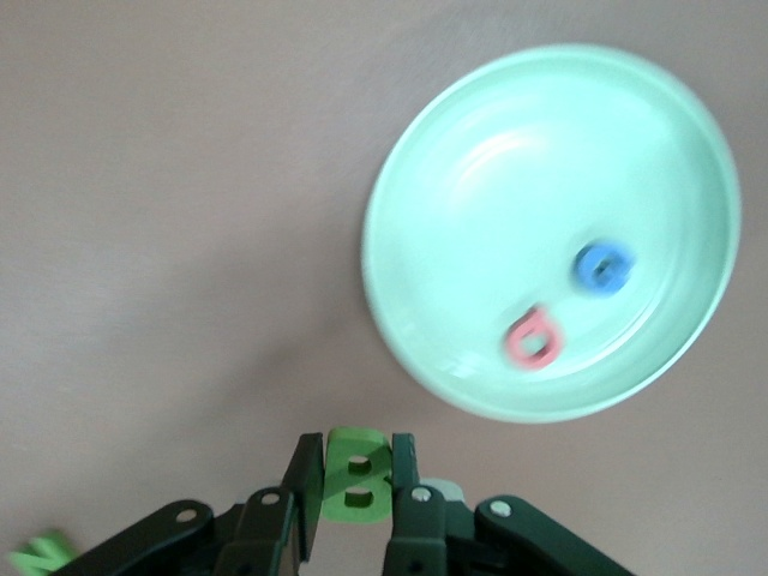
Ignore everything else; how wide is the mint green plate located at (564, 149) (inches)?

Approx. 8.0 inches.

